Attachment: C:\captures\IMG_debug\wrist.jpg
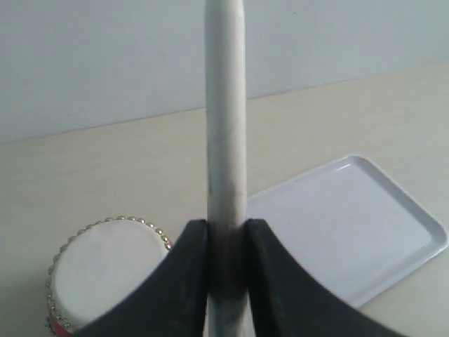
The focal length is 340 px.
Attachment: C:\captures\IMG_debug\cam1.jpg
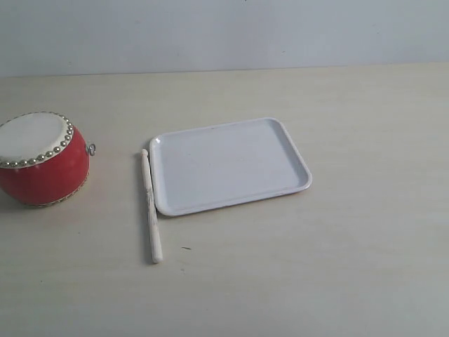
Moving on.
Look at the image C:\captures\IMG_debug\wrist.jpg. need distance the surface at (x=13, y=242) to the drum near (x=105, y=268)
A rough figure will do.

About 0.22 meters apart.

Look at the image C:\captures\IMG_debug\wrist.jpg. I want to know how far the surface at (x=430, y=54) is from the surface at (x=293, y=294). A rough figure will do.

Roughly 0.84 meters in a straight line.

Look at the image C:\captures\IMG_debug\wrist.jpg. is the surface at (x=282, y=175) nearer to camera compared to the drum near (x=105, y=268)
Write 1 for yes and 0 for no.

0

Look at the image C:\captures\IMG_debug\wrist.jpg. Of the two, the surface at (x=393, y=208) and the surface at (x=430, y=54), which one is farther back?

It would be the surface at (x=430, y=54).

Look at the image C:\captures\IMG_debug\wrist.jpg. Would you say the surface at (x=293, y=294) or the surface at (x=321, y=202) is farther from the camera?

Farther: the surface at (x=321, y=202)

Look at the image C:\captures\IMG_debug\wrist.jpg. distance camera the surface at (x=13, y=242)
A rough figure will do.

About 0.47 meters.

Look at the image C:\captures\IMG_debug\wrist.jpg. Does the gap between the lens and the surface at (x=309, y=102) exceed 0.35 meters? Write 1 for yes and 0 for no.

1

